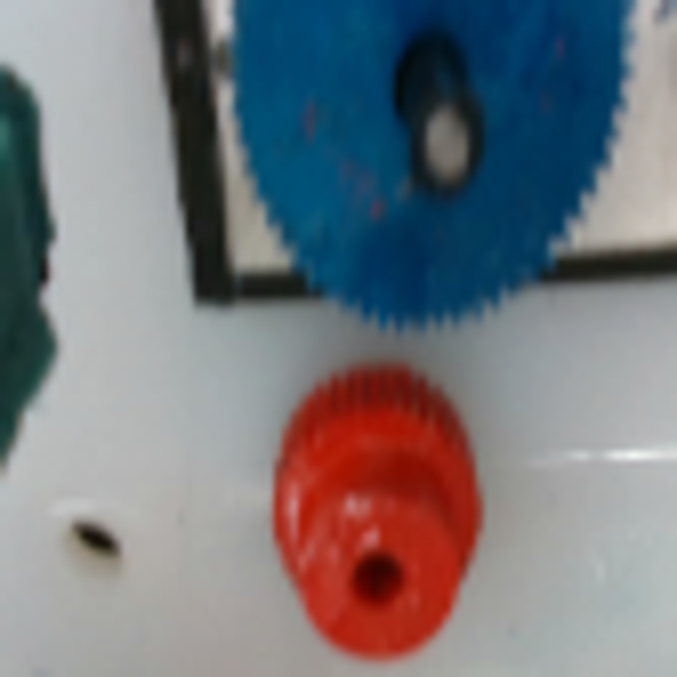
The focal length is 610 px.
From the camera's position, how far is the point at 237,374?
35.7cm

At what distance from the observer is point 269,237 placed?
320mm

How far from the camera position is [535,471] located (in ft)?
1.17

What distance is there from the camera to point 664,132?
0.29 m

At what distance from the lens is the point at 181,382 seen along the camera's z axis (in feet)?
1.18

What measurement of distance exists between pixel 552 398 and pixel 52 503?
0.34 meters

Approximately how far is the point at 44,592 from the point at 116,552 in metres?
0.09

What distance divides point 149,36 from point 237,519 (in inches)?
11.78

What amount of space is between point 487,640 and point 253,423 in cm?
22.9

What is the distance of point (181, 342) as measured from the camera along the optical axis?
35.3 centimetres

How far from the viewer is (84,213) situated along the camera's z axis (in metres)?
0.34

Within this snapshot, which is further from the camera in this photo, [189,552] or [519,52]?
[189,552]

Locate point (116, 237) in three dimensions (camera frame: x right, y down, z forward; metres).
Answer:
(-0.133, -0.061, 0.341)

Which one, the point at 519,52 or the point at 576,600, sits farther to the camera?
the point at 576,600

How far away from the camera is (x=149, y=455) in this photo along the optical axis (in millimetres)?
375

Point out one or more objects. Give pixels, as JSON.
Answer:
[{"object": "blue gear", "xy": [415, 157]}]

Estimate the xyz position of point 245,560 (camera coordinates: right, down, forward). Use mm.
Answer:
(-64, 147, 387)
